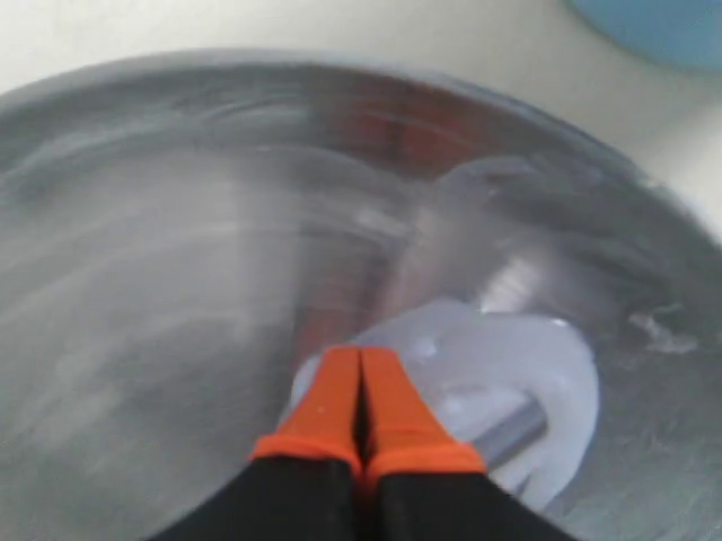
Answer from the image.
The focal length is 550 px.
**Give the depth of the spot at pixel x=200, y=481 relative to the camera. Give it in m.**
0.125

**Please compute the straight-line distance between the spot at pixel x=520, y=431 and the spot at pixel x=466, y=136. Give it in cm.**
6.8

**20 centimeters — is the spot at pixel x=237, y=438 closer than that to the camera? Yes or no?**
Yes

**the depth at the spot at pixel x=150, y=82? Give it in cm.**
11.7

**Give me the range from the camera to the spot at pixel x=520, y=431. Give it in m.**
0.128

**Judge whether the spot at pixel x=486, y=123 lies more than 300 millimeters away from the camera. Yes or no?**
No

